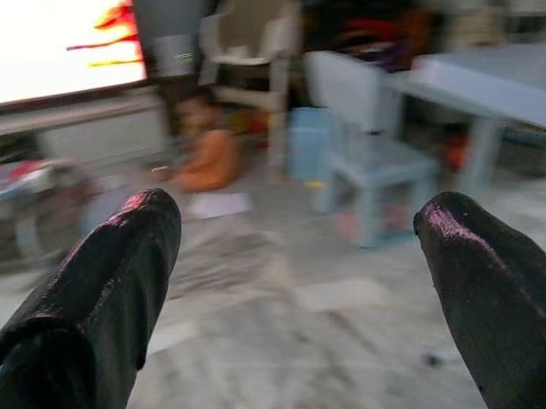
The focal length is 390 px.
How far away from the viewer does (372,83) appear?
103.4cm

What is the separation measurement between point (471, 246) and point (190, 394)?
100.0 centimetres

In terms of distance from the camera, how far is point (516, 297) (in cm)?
6.6

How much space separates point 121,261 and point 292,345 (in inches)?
40.86

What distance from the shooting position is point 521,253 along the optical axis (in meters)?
0.071

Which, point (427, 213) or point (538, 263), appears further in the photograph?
point (427, 213)

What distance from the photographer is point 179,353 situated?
1022 mm

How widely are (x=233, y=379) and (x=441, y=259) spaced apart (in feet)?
3.221

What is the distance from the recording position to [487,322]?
73mm

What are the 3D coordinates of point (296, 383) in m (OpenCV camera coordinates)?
(0.058, 0.437, 0.952)

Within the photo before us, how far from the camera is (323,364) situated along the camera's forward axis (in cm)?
99.0

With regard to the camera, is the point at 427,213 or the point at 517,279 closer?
the point at 517,279

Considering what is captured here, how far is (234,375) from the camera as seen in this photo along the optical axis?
0.973m

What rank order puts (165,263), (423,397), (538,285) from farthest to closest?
1. (423,397)
2. (165,263)
3. (538,285)

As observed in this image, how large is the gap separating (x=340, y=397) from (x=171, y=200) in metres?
0.960

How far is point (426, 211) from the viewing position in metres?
0.100

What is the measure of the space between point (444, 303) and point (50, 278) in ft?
0.266

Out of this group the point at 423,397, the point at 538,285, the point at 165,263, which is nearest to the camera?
the point at 538,285

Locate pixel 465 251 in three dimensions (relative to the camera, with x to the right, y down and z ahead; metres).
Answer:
(0.040, 0.010, 0.080)

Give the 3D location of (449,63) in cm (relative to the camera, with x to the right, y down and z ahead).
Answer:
(34.2, -27.4, 73.9)

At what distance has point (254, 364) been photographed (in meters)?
0.994
